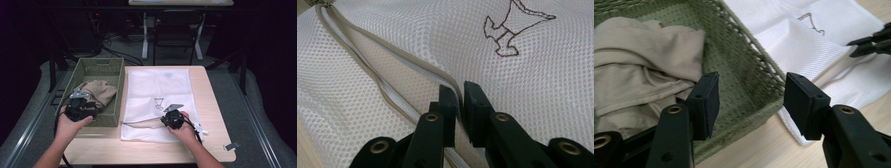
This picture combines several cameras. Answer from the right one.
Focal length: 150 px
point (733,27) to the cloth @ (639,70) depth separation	41 millimetres
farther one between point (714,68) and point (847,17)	point (847,17)
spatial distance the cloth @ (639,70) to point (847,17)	472 millimetres
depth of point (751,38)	186 millimetres
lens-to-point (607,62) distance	157 millimetres
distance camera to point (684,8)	357 millimetres
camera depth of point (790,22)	339 millimetres
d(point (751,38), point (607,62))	159 millimetres
